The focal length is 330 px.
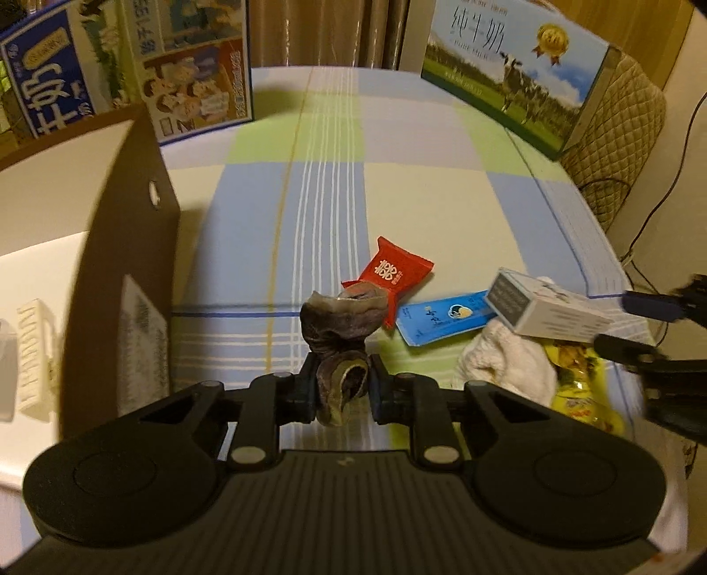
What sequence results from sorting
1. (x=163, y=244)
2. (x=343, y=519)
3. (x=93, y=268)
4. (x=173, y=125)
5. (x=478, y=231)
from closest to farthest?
(x=343, y=519)
(x=93, y=268)
(x=163, y=244)
(x=478, y=231)
(x=173, y=125)

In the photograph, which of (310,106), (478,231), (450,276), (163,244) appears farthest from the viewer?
(310,106)

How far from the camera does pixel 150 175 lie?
7.68 inches

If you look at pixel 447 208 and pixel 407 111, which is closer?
pixel 447 208

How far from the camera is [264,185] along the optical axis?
30.4 centimetres

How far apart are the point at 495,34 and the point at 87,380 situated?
1.811 feet

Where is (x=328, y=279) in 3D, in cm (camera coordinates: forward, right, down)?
(25.2, -1.4, -0.1)

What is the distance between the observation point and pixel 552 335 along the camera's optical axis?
187 millimetres

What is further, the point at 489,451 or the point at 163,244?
the point at 163,244

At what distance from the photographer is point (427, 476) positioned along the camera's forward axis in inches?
2.12

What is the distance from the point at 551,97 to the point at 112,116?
1.616 ft

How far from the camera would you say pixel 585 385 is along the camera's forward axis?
0.631ft

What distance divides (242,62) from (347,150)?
0.160 meters

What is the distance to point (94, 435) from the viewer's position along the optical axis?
0.053m

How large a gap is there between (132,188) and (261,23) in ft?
4.453

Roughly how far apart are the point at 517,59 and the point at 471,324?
1.265 feet

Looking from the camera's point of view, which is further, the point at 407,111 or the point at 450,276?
the point at 407,111

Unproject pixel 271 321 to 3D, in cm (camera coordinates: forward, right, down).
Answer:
(22.9, -5.3, 2.9)

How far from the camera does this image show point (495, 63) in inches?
14.36

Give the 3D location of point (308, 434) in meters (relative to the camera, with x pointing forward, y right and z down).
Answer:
(0.188, -0.023, 0.095)

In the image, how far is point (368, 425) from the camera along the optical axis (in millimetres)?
195

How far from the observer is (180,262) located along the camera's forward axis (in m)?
0.249

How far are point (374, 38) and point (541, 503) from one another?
4.672ft
